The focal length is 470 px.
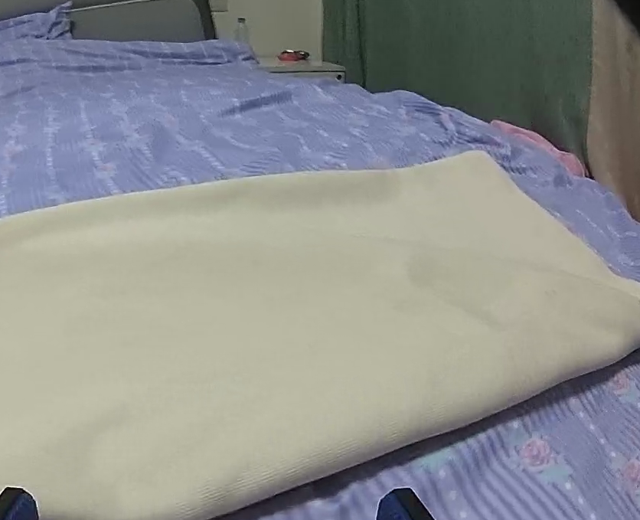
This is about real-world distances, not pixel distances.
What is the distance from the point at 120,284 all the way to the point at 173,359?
0.07m

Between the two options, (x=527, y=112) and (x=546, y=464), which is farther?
(x=527, y=112)

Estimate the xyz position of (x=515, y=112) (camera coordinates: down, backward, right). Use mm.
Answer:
(-493, -1368, 640)

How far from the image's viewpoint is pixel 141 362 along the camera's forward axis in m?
0.19

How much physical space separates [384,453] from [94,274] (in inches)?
7.03

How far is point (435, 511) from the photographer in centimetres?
15.0

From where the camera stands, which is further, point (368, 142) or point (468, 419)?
point (368, 142)

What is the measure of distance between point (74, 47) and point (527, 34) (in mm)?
1368

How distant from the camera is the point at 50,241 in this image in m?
0.26

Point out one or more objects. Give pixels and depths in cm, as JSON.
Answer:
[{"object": "pants", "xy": [89, 350], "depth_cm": 19.2}, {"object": "small nightstand", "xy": [300, 67], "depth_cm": 201.4}]

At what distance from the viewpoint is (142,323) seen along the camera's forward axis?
0.21 m

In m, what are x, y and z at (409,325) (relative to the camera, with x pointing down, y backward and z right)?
(0.032, -0.236, 0.046)

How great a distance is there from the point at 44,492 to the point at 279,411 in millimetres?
94

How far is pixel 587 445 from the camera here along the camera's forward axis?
0.608ft

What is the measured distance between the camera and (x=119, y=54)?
1.25 metres

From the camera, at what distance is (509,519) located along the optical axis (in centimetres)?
15.0

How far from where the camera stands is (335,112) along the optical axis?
623 mm

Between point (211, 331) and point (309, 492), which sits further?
point (211, 331)
